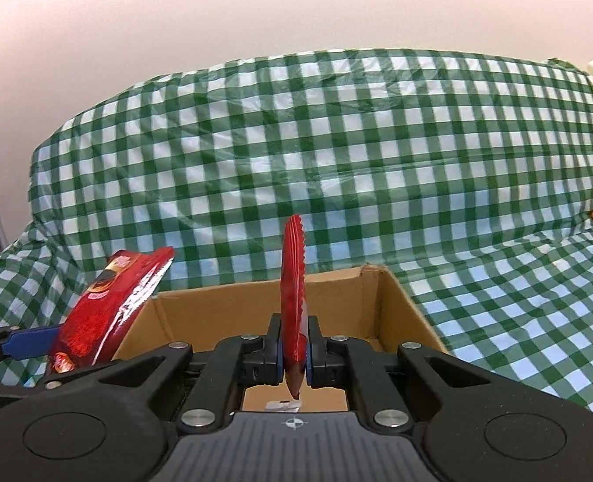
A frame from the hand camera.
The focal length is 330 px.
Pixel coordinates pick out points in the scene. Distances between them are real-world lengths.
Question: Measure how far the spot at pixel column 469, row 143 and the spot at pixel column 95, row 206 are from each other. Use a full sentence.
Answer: A string stretched from the spot at pixel column 469, row 143 to the spot at pixel column 95, row 206 would measure 75.3 cm.

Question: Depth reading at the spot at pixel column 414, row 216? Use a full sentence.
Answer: In this image, the depth of the spot at pixel column 414, row 216 is roughly 58.0 cm.

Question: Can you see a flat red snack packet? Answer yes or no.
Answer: yes

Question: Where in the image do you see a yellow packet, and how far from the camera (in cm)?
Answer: I can't spot any yellow packet.

